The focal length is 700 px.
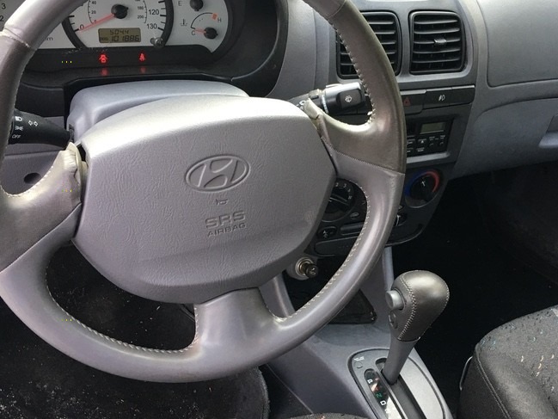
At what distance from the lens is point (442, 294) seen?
1.10 metres

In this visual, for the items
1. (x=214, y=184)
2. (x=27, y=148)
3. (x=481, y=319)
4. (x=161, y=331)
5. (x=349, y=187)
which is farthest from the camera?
(x=481, y=319)

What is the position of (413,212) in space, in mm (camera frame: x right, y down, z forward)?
(290, 7, 1495)

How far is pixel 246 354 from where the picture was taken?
0.86m

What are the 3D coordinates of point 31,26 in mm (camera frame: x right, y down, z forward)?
(-224, -167, 658)

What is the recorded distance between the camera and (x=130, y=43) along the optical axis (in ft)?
3.55

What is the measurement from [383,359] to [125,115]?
2.59 feet

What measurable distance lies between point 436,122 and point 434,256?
780 millimetres

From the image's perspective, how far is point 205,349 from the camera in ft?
2.80

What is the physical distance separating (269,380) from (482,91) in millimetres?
750

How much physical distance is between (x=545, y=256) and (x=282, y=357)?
40.1 inches

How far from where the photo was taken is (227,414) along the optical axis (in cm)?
151

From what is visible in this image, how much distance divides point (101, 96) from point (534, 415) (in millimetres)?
789

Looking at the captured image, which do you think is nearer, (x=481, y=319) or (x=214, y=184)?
(x=214, y=184)

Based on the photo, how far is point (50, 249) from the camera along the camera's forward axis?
30.1 inches

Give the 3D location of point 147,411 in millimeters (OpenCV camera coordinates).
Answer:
(-279, 431, 1513)

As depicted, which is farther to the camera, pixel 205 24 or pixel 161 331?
pixel 161 331

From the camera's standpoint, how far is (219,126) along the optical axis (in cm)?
80

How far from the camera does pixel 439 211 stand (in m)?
2.07

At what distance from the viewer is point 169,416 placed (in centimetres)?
151

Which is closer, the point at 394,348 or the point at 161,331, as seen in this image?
the point at 394,348

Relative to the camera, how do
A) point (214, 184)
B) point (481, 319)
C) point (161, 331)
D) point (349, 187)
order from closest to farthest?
1. point (214, 184)
2. point (349, 187)
3. point (161, 331)
4. point (481, 319)

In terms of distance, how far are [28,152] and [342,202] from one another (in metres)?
0.55
